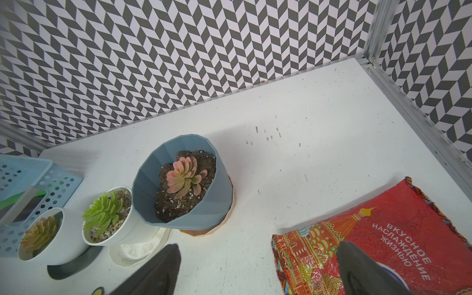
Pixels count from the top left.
1. Would the red snack bag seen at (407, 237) remain out ahead of the end effector after it moves 10 cm forward? Reply YES or NO.
NO.
2. Need depth of the pink succulent seen at (182, 177) from the camera. Measure in centimetres. Digits only.
24.2
3. What forward distance along the gripper's pointing direction separates the fingertips from the white pot seen at (135, 231) (centimetres)? Digits only.
12.7
4. Operator question: is the green succulent seen at (100, 215) on the right of the gripper? Reply YES or NO.
NO.
